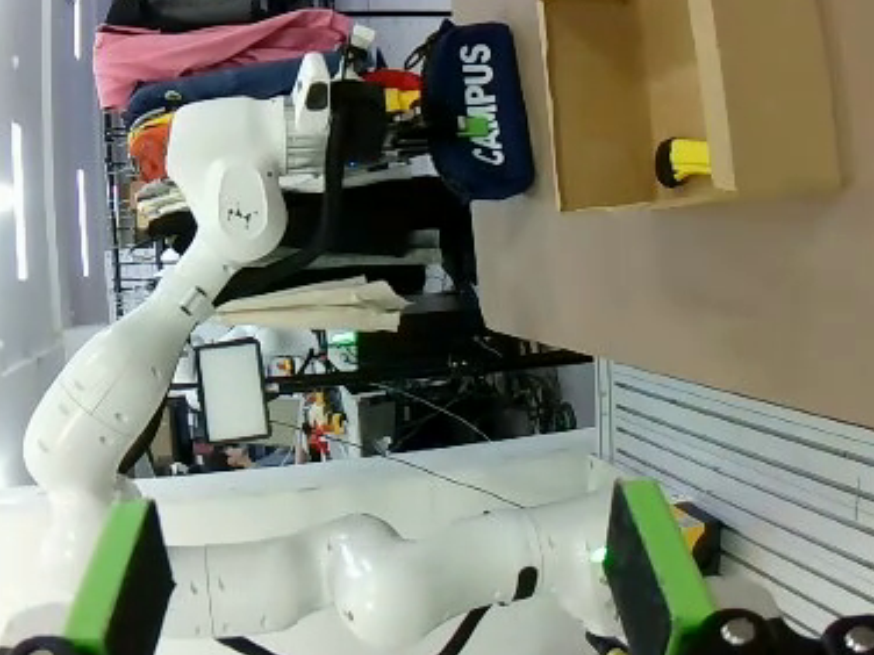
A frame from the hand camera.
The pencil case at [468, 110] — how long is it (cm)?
20.4

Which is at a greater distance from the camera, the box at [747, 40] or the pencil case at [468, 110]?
pencil case

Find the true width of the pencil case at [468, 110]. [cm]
10.9

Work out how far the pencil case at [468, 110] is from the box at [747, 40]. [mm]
492

